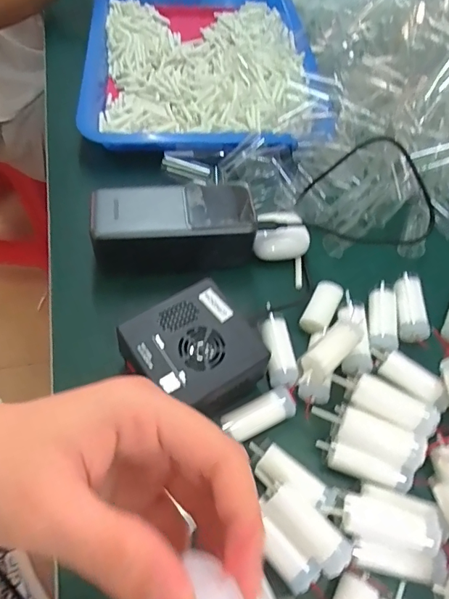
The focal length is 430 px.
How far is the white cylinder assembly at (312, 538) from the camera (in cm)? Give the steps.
Edges: (271, 493), (346, 568)
True size ~ 5.9 cm
Apparent size = sqrt((346 - 271)**2 + (568 - 493)**2) = 106 px
Distance from the camera = focal length * true size / apparent size = 430 * 5.9 / 106 = 23.9 cm
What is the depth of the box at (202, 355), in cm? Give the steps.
Edges: (161, 301), (232, 402)
True size ~ 8.3 cm
Apparent size = sqrt((232 - 161)**2 + (402 - 301)**2) = 123 px
Distance from the camera = focal length * true size / apparent size = 430 * 8.3 / 123 = 29.0 cm
